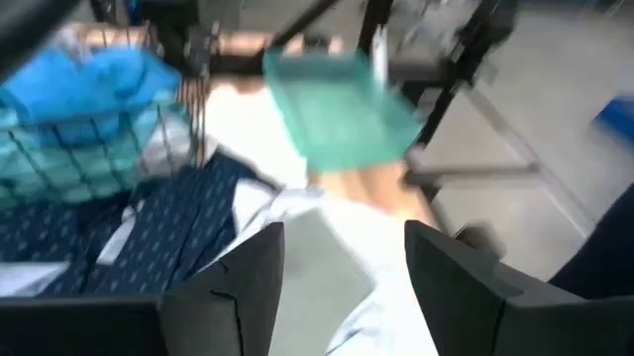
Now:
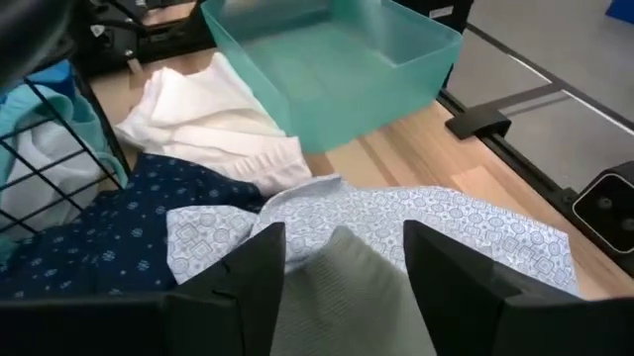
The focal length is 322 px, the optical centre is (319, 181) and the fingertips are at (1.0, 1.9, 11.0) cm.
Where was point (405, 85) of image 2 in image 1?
[381, 147]
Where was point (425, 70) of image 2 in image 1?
[395, 142]
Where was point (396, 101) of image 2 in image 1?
[373, 154]
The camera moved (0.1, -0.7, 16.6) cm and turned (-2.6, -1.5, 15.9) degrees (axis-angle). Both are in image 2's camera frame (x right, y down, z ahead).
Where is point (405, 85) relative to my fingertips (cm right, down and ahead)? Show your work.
Same point in image 1: (381, 147)
Lens distortion: small
Corrected for the turn = (381, 147) rotated by (2.6, 1.5, -15.9) degrees = (376, 115)
Disparity in y = 115 - 85 = 30 px
Pixels from centre = 115 - 181 = -66 px
Depth = (focal length * move down - pixels from centre * move ahead) / disparity = (322 * (-0.7) - (-66) * 16.6) / 30 = (-225.4 - (-1095.6)) / 30 = 870.2 / 30 = 29.0 cm
Right of the camera = (x - centre x) * depth / focal length = (405 - 319) * 29.0 / 322 = 7.7 cm
Down from the camera = (y - centre y) * depth / focal length = (85 - 181) * 29.0 / 322 = -8.6 cm
Offset = (right, down, depth) - fingertips = (7.7, -8.6, 29.0) - (1.0, 1.9, 11.0) = (6.7, -10.5, 18.0) cm
Between the fingers? no
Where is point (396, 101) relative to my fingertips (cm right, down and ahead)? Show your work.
Same point in image 1: (373, 154)
Lens distortion: small
Corrected for the turn = (373, 154) rotated by (2.6, 1.5, -15.9) degrees = (370, 124)
Disparity in x = 370 - 396 = -26 px
Pixels from centre = 370 - 319 = 51 px
Depth = (focal length * move right - pixels from centre * move ahead) / disparity = (322 * 0.1 - 51 * 16.6) / (-26) = (32.2 - 846.6) / (-26) = -814.4 / (-26) = 31.3 cm
Right of the camera = (x - centre x) * depth / focal length = (396 - 319) * 31.3 / 322 = 7.5 cm
Down from the camera = (y - centre y) * depth / focal length = (101 - 181) * 31.3 / 322 = -7.8 cm
Offset = (right, down, depth) - fingertips = (7.5, -7.8, 31.3) - (1.0, 1.9, 11.0) = (6.5, -9.7, 20.3) cm
Between the fingers? no
